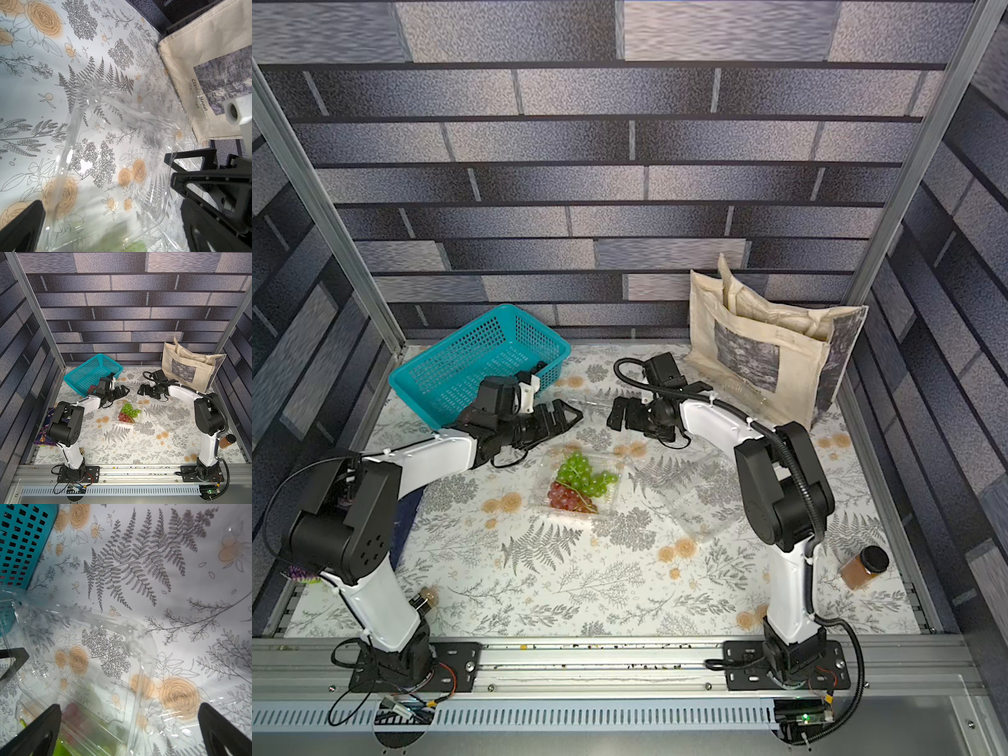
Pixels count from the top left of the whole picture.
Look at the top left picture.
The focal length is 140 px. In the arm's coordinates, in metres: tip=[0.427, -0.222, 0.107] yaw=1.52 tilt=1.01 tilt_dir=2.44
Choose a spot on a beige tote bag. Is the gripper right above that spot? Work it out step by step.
Beige tote bag: pixel (223, 43)
Where the gripper would land: (56, 190)
Gap right in the image ≈ 0.279 m
Gap up in the image ≈ 0.264 m
Image right, in the arm's axes = (cos(yaw), sin(yaw)) = (cos(1.52), sin(1.52)) = (0.051, 0.999)
Image up, in the arm's axes = (-sin(yaw), cos(yaw)) = (-0.999, 0.051)
Move = gap right × image right + gap up × image up = 0.279 × (0.051, 0.999) + 0.264 × (-0.999, 0.051) = (-0.250, 0.292) m
Goal = tip + move = (0.427, -0.222) + (-0.250, 0.292) = (0.177, 0.070) m
Distance to move = √((-0.250)² + 0.292²) = 0.384 m
Lined up (within 0.02 m)? 0.384 ≥ 0.02, so no
